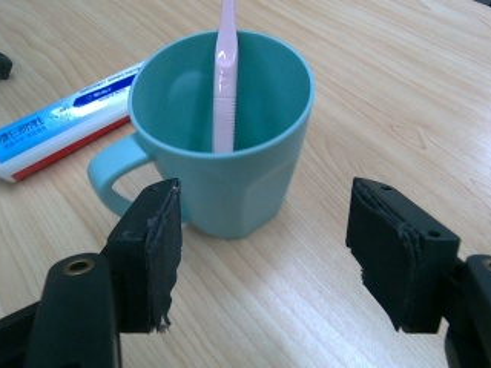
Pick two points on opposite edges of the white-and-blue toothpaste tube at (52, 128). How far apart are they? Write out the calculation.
Real size ≈ 3.7 cm
Endpoints: (44, 109), (65, 155)
Apparent size = sqrt((65 - 44)^2 + (155 - 109)^2) = 51 px
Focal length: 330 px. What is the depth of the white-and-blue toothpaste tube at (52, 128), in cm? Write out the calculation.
Distance = focal length * real size / apparent size = 330 * 3.7 / 51 = 23.9 cm
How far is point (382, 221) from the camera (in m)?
0.080
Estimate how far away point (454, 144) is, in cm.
25.6
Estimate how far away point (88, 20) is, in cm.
37.2
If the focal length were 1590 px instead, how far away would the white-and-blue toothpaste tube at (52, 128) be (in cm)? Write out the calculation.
Distance = focal length * real size / apparent size = 1590 * 3.7 / 51 = 115.4 cm
